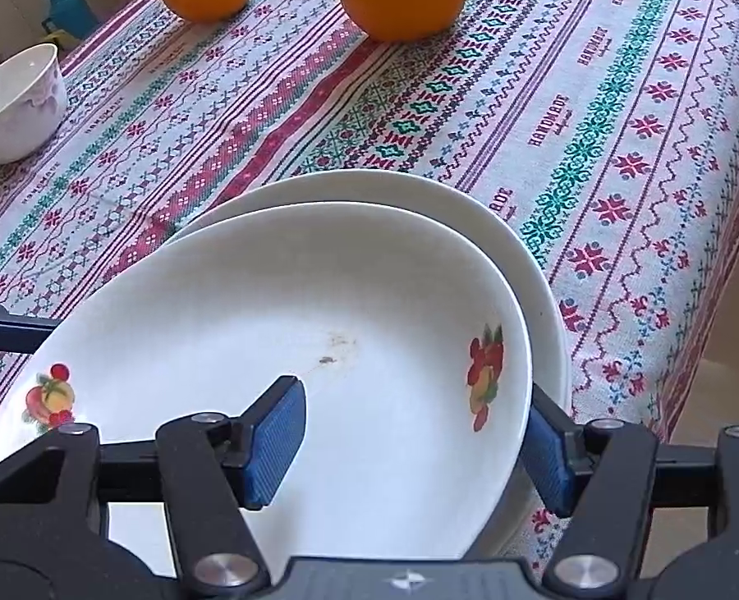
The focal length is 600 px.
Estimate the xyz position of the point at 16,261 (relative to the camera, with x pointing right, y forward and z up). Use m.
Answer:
(-0.231, 0.351, 0.021)

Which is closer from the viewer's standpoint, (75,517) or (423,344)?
(75,517)

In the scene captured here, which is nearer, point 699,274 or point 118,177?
point 699,274

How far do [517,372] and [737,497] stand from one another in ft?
0.22

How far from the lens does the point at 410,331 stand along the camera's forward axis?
169mm

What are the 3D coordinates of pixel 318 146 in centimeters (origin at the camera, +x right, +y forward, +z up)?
(-2.8, 32.3, 8.2)

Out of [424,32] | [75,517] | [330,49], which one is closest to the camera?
[75,517]

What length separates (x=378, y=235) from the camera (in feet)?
0.59

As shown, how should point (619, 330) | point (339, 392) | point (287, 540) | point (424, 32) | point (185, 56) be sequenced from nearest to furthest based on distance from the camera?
point (287, 540) < point (339, 392) < point (619, 330) < point (424, 32) < point (185, 56)

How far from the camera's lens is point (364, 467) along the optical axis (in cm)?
15.5

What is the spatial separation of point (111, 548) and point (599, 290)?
0.20 meters

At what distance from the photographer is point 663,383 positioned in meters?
0.21

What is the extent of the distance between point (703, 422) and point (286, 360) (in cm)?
69.7

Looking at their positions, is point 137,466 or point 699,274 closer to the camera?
point 137,466

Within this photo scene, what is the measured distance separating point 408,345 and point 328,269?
0.04 metres

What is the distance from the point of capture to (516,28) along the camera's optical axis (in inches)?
13.40

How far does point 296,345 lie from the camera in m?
0.18

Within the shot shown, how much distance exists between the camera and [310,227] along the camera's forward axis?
0.19 metres

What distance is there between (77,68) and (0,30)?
1.51 m

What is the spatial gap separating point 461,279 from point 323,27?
0.993ft

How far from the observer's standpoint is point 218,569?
0.196 feet

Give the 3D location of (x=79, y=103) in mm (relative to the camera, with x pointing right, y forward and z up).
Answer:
(-243, 449, 157)

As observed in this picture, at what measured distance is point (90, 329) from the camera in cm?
19.5
